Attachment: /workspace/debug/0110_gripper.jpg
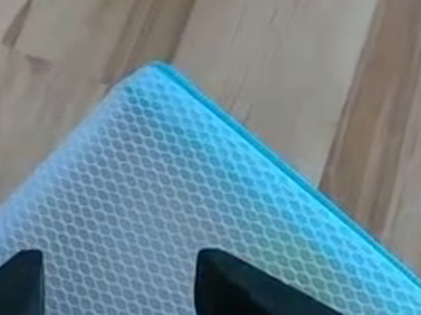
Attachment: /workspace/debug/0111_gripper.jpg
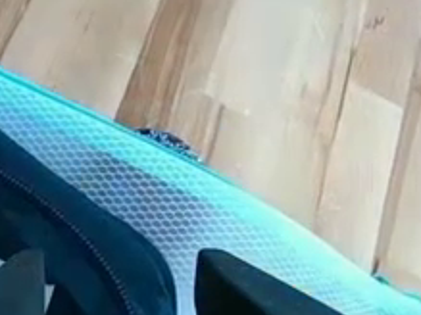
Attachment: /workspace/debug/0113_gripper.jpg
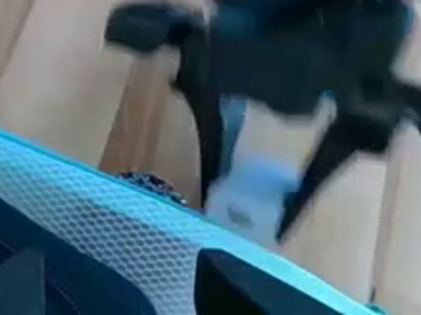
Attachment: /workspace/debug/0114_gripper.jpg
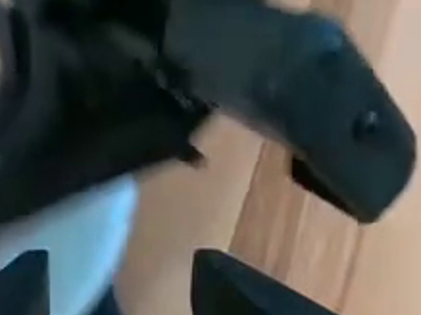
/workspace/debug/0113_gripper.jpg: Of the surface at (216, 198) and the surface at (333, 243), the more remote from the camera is the surface at (333, 243).
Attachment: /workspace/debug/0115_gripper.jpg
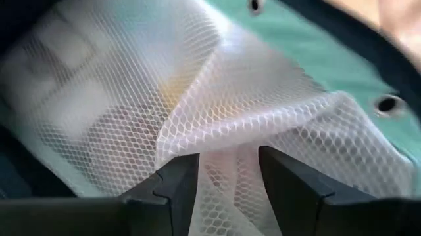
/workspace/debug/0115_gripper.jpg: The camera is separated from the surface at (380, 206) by 40 mm.
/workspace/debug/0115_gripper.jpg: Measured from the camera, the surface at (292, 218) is 74 mm away.
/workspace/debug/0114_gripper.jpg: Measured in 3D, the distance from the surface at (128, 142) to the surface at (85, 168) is 14 mm.
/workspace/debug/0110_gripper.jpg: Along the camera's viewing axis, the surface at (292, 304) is 85 mm out.
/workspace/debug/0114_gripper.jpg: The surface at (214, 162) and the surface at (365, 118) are 227 mm apart.
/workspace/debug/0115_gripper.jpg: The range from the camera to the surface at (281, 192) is 81 mm.
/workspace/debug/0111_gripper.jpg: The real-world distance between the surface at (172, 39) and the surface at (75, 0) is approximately 62 mm.
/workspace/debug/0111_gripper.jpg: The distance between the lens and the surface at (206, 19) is 391 mm.
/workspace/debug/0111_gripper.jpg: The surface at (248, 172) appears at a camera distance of 378 mm.
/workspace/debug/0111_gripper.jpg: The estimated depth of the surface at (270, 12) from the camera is 415 mm.
